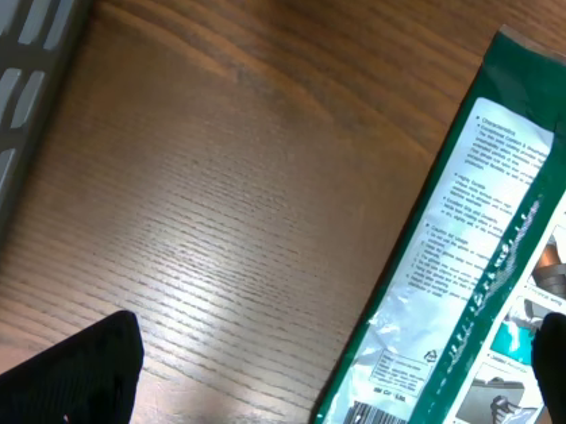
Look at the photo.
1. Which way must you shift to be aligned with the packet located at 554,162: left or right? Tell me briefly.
My answer: right.
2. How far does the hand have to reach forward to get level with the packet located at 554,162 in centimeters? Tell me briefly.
16.7 centimeters ahead.
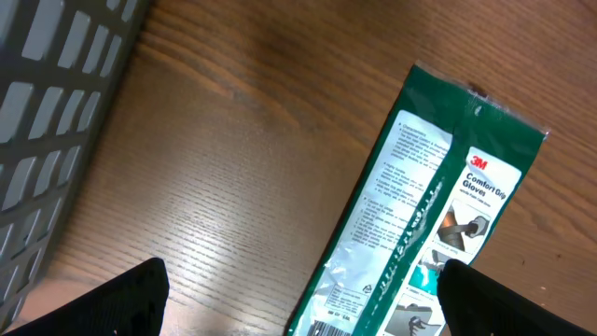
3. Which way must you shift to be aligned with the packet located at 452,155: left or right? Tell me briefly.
My answer: right.
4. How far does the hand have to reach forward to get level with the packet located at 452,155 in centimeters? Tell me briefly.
16.7 centimeters ahead.
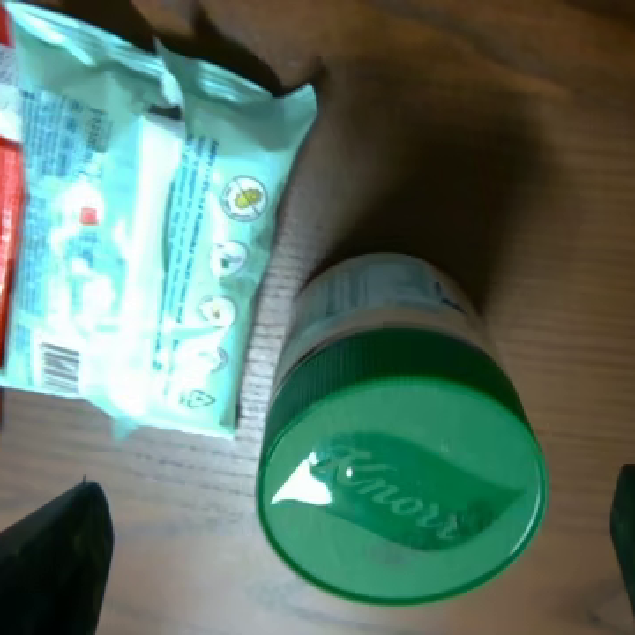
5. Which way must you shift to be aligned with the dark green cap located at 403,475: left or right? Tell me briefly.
My answer: right.
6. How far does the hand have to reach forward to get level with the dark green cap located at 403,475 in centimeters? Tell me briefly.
2.8 centimeters ahead.
